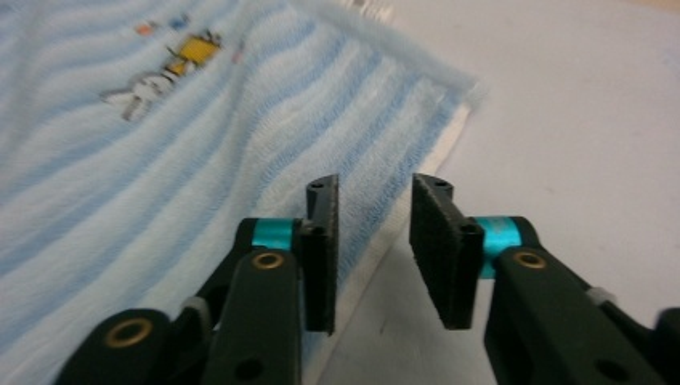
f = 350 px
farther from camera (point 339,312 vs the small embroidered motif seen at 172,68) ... The small embroidered motif seen at 172,68.
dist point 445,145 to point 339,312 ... 7.1 cm.
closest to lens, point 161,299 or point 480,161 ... Point 161,299.
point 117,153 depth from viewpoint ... 13.4 cm.
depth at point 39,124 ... 14.3 cm.
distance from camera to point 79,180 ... 12.8 cm.
